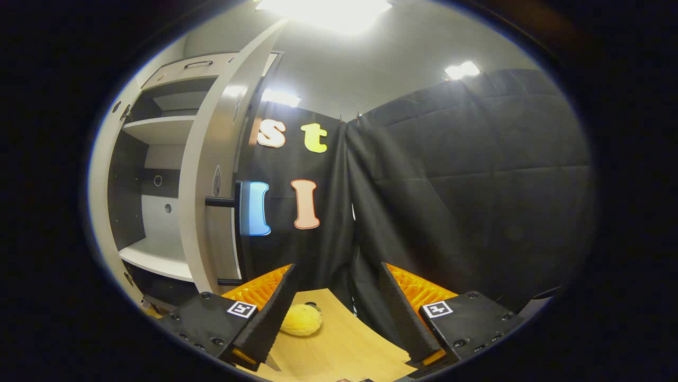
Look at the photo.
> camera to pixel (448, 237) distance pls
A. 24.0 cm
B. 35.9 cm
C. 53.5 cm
C
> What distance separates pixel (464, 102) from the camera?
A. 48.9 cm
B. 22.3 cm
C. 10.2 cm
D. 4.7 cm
A
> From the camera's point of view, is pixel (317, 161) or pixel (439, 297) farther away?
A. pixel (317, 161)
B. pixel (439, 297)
A
